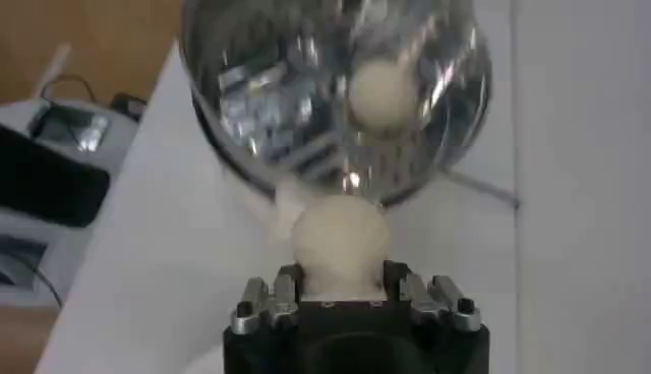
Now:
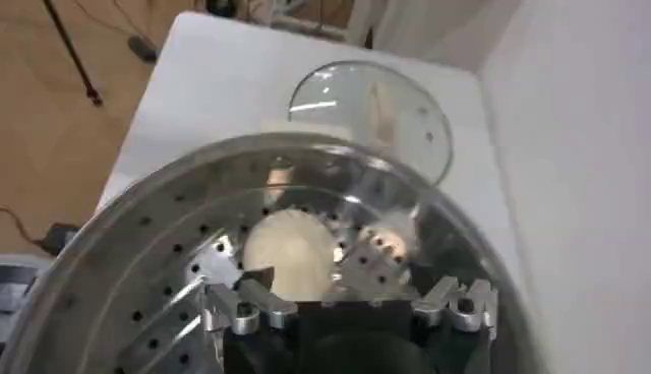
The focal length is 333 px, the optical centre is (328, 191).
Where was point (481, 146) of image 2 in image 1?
[500, 27]
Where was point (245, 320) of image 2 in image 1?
on the gripper
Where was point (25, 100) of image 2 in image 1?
out of view
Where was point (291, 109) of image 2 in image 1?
out of view
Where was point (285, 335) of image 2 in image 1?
on the gripper
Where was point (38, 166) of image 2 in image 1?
[102, 44]
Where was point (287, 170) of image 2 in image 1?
out of view
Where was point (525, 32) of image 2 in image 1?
out of view
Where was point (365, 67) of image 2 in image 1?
out of view
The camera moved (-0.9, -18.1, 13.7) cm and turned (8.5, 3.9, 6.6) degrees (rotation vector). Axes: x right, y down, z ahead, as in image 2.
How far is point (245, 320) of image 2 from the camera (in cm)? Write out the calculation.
Match in image 1: it moves with the camera, so can't triangulate
Depth by eye: about 11.8 cm
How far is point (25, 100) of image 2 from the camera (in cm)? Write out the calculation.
Match in image 1: out of view, so can't triangulate
Depth by eye: about 123.5 cm
